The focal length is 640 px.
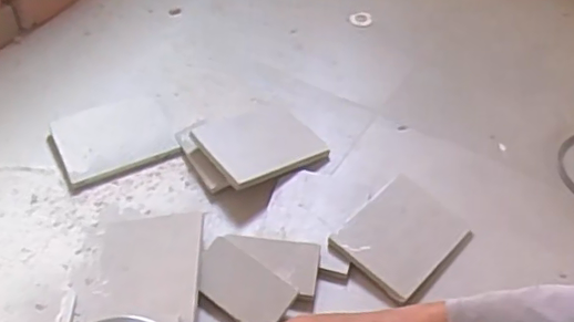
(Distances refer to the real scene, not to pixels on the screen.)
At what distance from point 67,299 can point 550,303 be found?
0.407m

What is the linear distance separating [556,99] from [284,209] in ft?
1.227

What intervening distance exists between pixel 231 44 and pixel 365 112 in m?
0.187

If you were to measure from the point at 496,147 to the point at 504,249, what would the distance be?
0.465 feet

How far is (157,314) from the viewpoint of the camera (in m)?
0.538

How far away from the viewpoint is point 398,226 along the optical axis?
0.623 metres

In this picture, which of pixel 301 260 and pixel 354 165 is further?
pixel 354 165

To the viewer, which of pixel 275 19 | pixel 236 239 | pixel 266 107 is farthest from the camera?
pixel 275 19

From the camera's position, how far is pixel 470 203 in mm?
662

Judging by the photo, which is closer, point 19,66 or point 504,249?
point 504,249

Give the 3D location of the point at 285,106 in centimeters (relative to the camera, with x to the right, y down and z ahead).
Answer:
(-0.2, -6.2, 73.0)

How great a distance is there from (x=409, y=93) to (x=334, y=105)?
10.0cm

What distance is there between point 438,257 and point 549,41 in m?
0.384

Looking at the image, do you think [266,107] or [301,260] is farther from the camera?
[266,107]

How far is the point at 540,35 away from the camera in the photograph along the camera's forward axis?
83.9 cm

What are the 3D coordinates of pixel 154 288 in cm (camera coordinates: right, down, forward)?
(-11.6, 11.1, 56.1)

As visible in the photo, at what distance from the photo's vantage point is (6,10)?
75.9cm

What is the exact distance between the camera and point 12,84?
2.427ft

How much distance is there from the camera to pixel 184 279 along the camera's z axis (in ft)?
1.855

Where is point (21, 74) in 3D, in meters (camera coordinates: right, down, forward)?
(-0.307, -0.100, 0.749)

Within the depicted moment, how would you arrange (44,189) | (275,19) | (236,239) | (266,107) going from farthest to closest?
(275,19) > (266,107) > (44,189) > (236,239)

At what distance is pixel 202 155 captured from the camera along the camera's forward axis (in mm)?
662

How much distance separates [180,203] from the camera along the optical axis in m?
0.649
